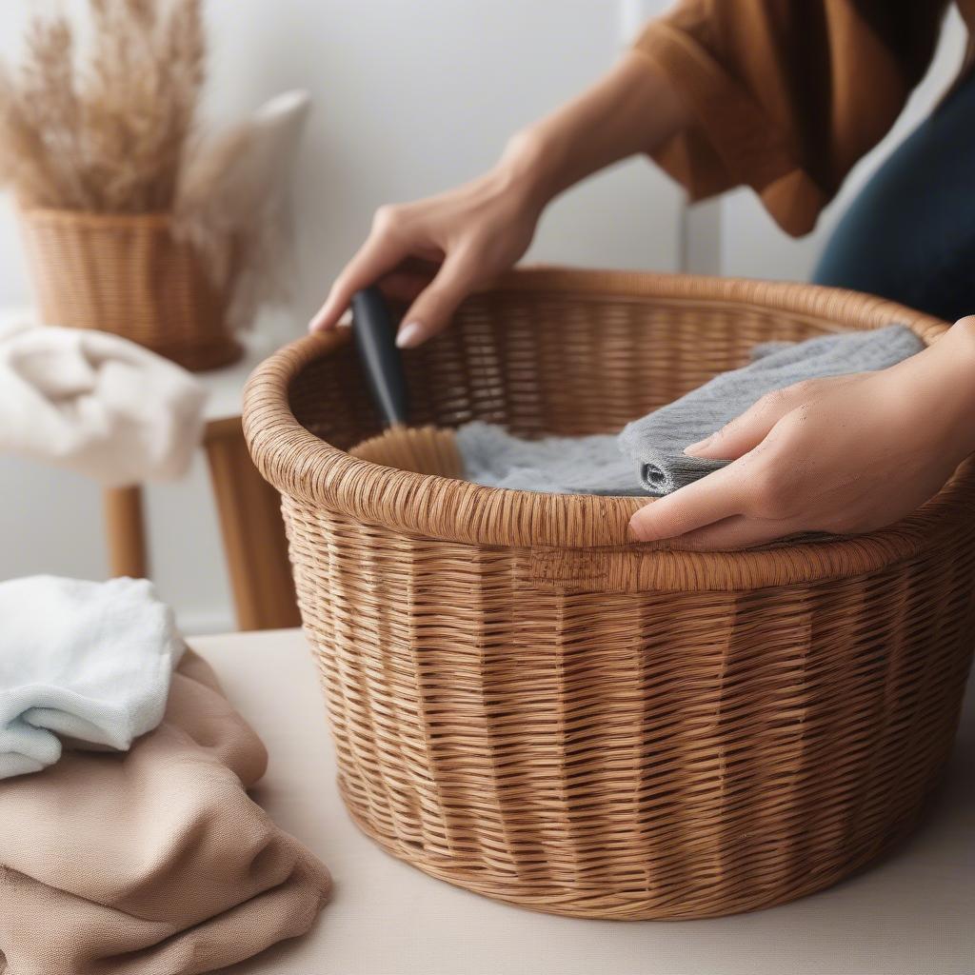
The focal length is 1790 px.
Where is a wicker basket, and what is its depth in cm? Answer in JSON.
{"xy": [128, 284], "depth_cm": 180.5}
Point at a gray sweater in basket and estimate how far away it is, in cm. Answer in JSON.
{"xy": [672, 422], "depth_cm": 112.6}
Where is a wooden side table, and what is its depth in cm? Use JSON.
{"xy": [232, 508], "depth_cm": 182.3}
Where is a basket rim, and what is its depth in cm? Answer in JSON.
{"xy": [582, 513], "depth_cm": 101.0}
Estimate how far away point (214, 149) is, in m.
1.82
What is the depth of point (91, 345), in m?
1.66
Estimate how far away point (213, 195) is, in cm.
180.2
